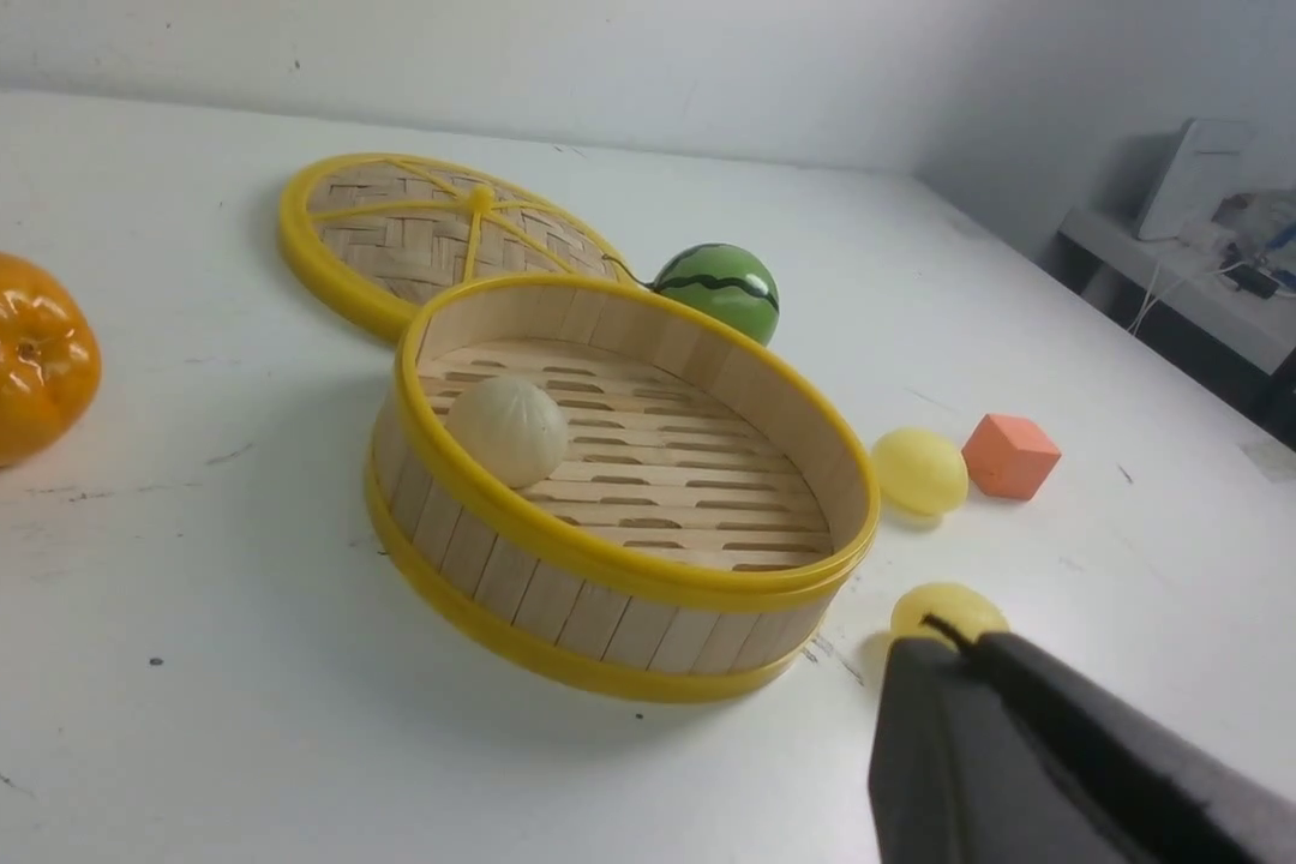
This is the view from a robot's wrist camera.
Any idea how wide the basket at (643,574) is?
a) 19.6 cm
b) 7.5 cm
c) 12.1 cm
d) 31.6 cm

a

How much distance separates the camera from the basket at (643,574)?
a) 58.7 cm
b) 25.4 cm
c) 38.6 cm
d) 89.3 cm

c

